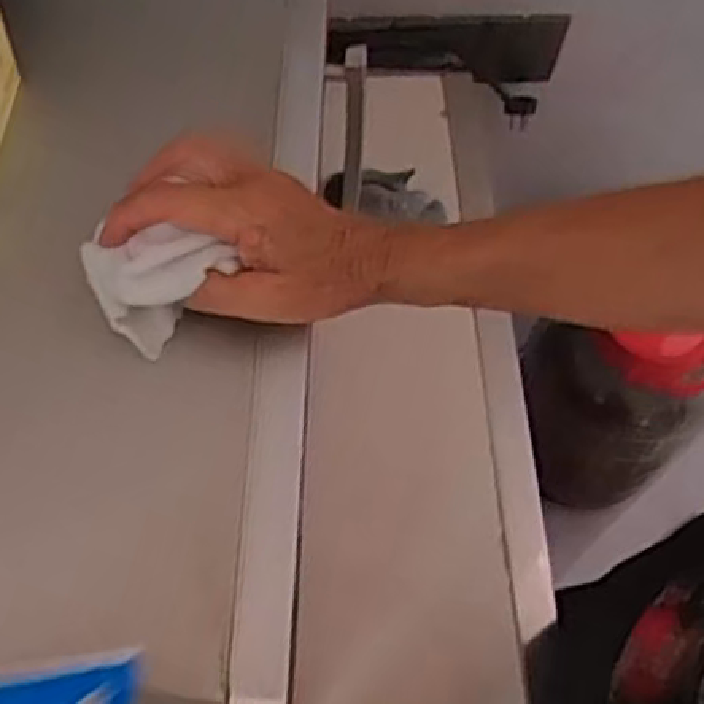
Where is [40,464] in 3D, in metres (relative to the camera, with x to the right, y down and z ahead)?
(-0.147, 0.053, 0.441)

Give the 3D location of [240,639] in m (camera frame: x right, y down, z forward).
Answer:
(-0.047, 0.120, 0.405)

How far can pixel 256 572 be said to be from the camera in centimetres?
42.0

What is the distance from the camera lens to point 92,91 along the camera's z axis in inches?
24.03

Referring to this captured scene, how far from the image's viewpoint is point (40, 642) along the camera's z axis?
0.400m

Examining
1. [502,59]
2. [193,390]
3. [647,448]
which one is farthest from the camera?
[647,448]

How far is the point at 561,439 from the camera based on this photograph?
113.1 cm

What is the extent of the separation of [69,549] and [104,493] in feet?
0.095

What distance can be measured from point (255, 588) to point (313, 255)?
149 millimetres

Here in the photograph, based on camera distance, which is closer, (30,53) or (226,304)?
(226,304)

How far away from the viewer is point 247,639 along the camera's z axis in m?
0.406

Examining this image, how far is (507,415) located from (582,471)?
0.465m

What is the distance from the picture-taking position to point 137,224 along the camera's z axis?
17.32 inches

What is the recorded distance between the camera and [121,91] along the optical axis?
61.3 centimetres

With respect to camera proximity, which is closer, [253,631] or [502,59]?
[253,631]

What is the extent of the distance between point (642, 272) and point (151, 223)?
217 millimetres

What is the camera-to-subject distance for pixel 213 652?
0.399 metres

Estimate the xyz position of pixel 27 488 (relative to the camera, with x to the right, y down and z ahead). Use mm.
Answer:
(-151, 64, 436)

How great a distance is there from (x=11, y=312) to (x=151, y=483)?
116mm

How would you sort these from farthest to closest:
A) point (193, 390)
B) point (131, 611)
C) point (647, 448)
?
point (647, 448), point (193, 390), point (131, 611)

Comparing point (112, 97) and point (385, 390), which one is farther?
point (385, 390)

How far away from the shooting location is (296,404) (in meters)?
0.446

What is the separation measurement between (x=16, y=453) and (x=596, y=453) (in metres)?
0.829
